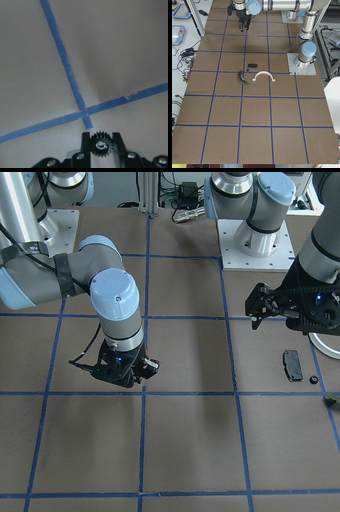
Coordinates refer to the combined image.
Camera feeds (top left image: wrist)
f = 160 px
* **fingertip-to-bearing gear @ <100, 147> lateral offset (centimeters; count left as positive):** 0.1
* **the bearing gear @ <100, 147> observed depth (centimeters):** 15.2
